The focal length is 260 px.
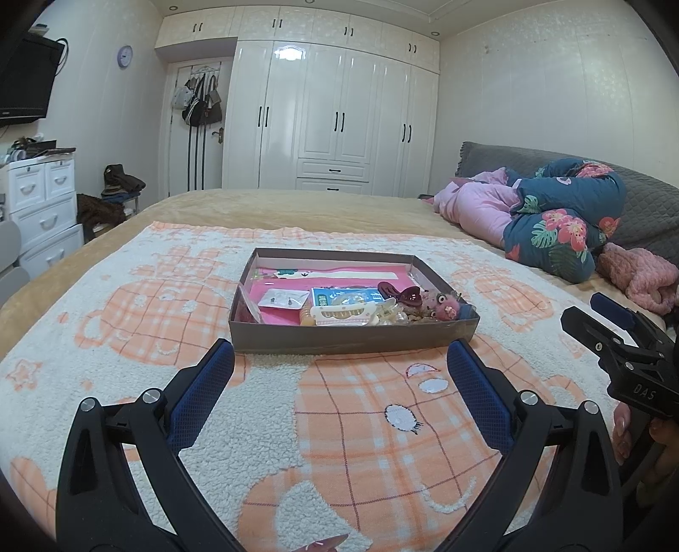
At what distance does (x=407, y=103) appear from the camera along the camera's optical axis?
8.238 ft

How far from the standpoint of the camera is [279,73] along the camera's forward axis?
6.878ft

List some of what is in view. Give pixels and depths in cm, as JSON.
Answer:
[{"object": "pink pillow", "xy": [483, 204], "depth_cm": 90.5}, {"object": "blanket", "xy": [361, 425], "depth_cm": 18.5}, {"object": "white comb-like clip", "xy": [344, 315], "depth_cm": 28.7}, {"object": "shallow grey cardboard tray", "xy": [340, 338], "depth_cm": 26.7}, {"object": "pink fuzzy ornament", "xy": [446, 308], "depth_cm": 30.8}, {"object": "earring card", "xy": [282, 300], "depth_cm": 33.8}]

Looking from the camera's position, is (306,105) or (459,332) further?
(306,105)

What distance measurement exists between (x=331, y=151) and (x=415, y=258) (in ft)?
8.002

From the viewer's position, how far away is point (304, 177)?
2626 millimetres

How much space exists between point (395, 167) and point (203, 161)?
2313mm

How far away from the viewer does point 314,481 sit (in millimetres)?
135

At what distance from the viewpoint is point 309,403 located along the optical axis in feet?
0.670

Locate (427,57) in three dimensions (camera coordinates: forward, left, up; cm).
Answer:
(228.5, -109.4, 262.5)

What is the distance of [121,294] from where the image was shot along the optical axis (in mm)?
298

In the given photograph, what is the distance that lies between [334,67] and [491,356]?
2.989 metres

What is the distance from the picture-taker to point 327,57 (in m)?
2.120

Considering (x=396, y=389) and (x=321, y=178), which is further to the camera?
(x=321, y=178)

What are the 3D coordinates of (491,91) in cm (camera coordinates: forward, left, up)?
(173.0, -144.5, 169.3)

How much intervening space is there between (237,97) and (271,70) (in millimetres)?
461

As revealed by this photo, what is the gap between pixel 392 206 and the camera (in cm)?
144.8

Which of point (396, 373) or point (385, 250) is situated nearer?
point (396, 373)
